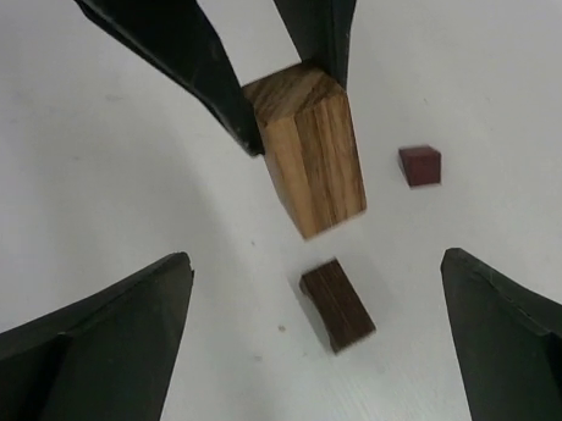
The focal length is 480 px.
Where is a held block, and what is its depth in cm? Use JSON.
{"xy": [310, 153], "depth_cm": 16.9}
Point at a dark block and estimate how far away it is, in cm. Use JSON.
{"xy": [337, 305], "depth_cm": 34.1}
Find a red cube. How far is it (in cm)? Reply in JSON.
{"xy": [419, 164], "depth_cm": 41.6}
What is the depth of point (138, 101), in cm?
42.7
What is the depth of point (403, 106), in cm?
45.8
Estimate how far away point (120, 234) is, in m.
0.372
